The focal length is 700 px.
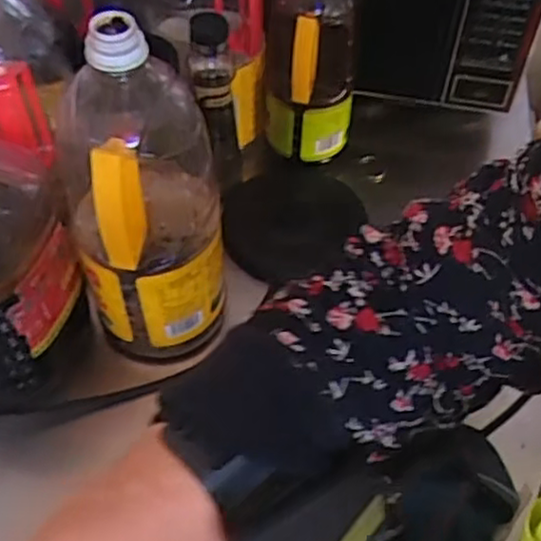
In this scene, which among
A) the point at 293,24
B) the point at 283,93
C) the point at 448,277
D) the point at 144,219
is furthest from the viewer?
the point at 283,93

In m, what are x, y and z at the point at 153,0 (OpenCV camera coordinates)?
(-0.109, -0.254, 0.673)

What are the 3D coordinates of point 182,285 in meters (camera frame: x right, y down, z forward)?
(-0.068, 0.012, 0.551)

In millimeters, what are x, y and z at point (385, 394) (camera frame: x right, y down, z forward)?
(49, 53, 298)

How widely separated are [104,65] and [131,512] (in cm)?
27.4

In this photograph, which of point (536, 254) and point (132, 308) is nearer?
point (536, 254)

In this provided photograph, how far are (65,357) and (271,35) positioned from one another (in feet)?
1.18

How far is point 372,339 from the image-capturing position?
0.953ft

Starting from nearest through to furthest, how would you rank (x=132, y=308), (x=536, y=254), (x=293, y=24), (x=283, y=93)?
(x=536, y=254) < (x=132, y=308) < (x=293, y=24) < (x=283, y=93)

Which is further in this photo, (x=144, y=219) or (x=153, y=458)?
(x=144, y=219)

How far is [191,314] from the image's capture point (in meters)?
0.59

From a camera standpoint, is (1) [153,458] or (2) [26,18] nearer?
(1) [153,458]

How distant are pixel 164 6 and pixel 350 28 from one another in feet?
0.58

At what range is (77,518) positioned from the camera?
248mm

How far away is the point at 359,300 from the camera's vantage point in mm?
295

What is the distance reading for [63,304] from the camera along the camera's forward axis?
0.56 metres

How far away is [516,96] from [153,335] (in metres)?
0.50

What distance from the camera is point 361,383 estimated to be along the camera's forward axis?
11.27 inches

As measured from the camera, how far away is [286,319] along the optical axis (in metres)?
0.30

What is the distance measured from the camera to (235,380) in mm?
288

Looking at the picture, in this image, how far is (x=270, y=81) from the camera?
2.396 ft

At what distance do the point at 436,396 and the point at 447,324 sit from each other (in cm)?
4.3

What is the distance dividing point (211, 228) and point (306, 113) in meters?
0.23
